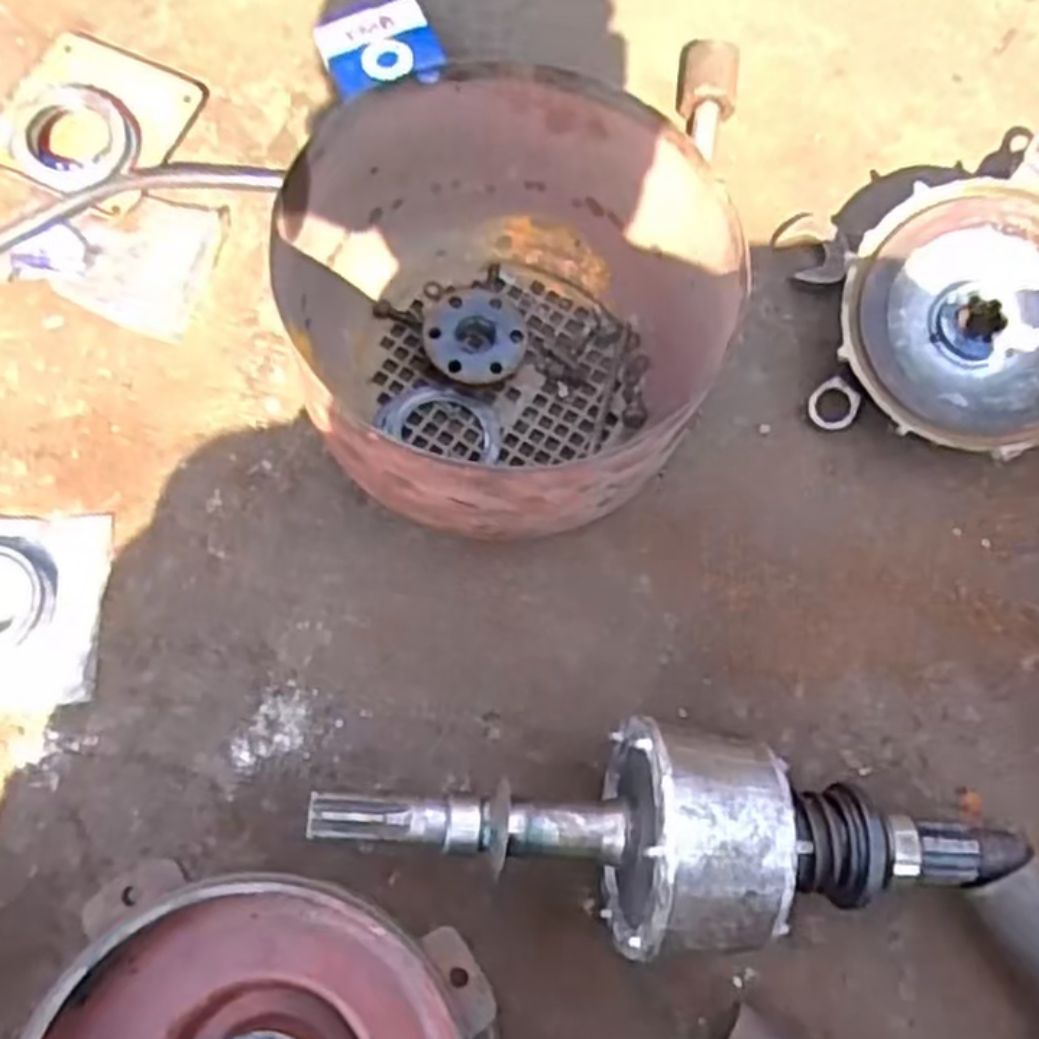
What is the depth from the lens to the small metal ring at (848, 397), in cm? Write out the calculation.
Edges: (852, 386), (813, 426)
Actual size parallel to the image plane ≈ 3.1 cm
Size in pixels = √((852 − 813)² + (426 − 386)²) = 56 px
Focal length ≈ 970 px
Distance from the camera = focal length × actual size ÷ size in pixels = 970 × 3.1 ÷ 56 = 53.7 cm
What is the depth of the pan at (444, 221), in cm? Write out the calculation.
Edges: (272, 293), (750, 293)
Actual size parallel to the image plane ≈ 23.8 cm
Size in pixels = 750 − 272 = 478 px
Distance from the camera = focal length × actual size ÷ size in pixels = 970 × 23.8 ÷ 478 = 48.3 cm
